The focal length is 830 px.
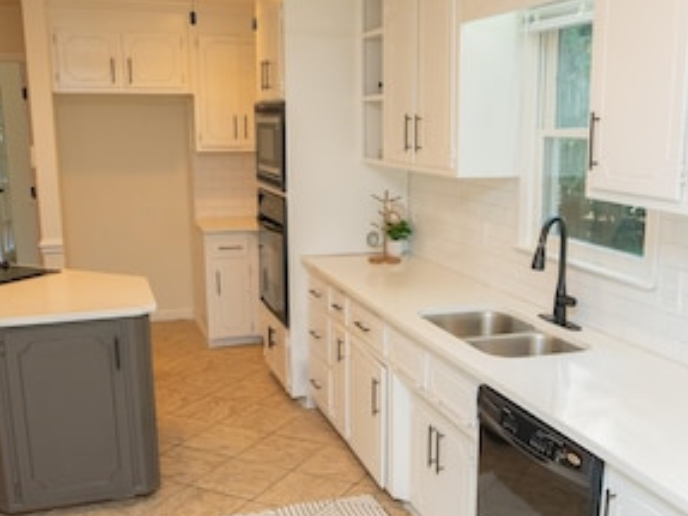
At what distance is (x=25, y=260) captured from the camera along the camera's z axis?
8.54m

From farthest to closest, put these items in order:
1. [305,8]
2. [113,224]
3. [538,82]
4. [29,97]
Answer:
1. [113,224]
2. [29,97]
3. [305,8]
4. [538,82]

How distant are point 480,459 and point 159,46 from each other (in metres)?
4.58

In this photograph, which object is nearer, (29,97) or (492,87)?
(492,87)

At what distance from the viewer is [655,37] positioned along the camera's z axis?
2.19m

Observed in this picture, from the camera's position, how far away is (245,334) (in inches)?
251

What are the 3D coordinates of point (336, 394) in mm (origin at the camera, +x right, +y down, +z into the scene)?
(-28, 716, 4266)

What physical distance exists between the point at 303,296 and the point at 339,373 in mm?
781

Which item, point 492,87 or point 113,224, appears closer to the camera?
point 492,87

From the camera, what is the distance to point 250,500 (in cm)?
371

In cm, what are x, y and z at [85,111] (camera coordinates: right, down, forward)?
(-197, -110, 669)

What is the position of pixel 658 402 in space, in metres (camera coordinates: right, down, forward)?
(0.87, 0.40, 2.20)

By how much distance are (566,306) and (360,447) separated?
1.42m

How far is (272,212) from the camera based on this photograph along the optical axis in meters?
5.09

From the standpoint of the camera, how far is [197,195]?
6707mm

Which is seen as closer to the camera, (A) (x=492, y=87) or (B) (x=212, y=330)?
(A) (x=492, y=87)

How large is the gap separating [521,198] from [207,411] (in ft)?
7.81

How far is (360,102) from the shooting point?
480 centimetres

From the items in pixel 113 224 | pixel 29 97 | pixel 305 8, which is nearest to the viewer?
pixel 305 8

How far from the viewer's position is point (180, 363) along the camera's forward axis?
590cm

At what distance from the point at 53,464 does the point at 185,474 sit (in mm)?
654

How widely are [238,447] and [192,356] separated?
1839mm

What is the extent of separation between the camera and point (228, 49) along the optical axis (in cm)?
636
